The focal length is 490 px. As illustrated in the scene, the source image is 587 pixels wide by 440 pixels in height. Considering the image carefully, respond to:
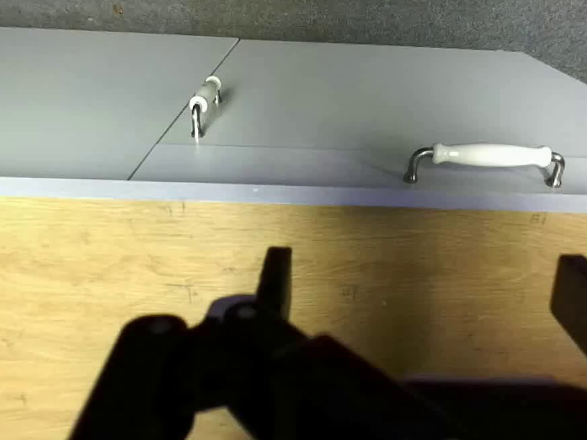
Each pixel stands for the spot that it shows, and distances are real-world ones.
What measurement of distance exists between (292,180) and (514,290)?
0.185 metres

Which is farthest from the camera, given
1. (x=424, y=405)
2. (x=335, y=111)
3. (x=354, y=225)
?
(x=335, y=111)

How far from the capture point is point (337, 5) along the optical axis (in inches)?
41.45

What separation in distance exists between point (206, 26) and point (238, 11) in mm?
79

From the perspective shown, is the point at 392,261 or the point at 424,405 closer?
the point at 424,405

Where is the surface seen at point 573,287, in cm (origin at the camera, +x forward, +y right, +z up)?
(14.3, 8.4, -2.0)

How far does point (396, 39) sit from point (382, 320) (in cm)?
87.6

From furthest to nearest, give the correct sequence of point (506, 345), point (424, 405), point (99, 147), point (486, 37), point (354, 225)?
1. point (486, 37)
2. point (99, 147)
3. point (506, 345)
4. point (354, 225)
5. point (424, 405)

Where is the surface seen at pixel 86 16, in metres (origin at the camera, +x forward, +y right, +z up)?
(1.088, -0.442, 0.437)

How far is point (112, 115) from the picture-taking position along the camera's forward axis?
0.514 metres

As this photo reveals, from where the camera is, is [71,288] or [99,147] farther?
[99,147]

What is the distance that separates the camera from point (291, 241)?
335 mm

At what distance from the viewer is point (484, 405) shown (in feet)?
0.285

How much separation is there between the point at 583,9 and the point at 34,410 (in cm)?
121.4

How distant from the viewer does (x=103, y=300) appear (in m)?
0.364

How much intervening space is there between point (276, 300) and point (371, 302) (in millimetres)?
241

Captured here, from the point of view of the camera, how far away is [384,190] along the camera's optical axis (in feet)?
1.061

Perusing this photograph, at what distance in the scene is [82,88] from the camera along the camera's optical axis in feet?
1.942

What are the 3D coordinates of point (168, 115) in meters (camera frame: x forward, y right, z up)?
(0.520, -0.129, 0.109)

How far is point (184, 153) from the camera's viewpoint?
430 millimetres

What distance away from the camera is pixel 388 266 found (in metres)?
0.342

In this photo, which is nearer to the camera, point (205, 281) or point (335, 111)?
point (205, 281)

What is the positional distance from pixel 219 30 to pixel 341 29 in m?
0.266
